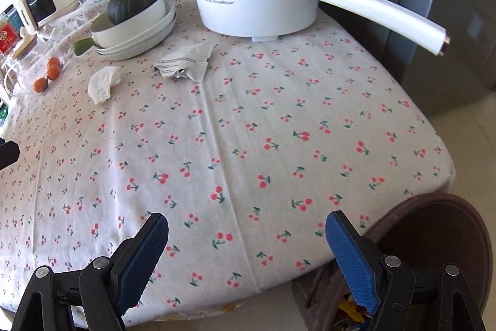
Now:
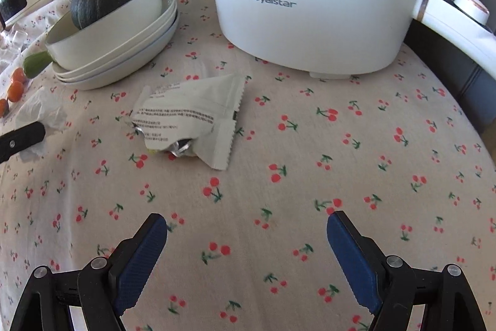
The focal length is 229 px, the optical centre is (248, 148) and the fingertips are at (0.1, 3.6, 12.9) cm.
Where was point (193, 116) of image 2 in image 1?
[186, 60]
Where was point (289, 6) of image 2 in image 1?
[231, 3]
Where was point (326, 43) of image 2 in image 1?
[254, 20]
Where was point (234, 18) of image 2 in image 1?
[207, 14]
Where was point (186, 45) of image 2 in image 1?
[182, 32]
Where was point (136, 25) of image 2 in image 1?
[150, 22]
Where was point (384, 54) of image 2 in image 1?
[295, 22]
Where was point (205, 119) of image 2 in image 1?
[192, 61]
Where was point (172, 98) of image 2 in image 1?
[175, 53]
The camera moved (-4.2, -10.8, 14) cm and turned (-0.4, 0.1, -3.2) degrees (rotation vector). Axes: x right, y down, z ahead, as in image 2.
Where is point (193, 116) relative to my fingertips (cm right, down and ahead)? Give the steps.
Same point in image 1: (186, 60)
Lens distortion: too large to triangulate
Depth by eye ≈ 15.6 cm
Right of the camera ≈ -3.9 cm
Down from the camera ≈ -2.3 cm
From the fingertips = (right, down, depth) − fingertips = (-3.9, -2.3, 15.6) − (0.1, 3.6, 12.9) = (-4.0, -5.9, 2.7) cm
Between the fingers? no
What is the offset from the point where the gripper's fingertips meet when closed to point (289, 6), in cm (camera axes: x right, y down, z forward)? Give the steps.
Same point in image 1: (231, 3)
Lens distortion: too large to triangulate
Depth by eye ≈ 13.8 cm
Right of the camera ≈ 2.9 cm
Down from the camera ≈ -10.2 cm
From the fingertips = (right, down, depth) − fingertips = (2.9, -10.2, 13.8) − (0.1, 3.6, 12.9) = (2.8, -13.8, 0.9) cm
Between the fingers? no
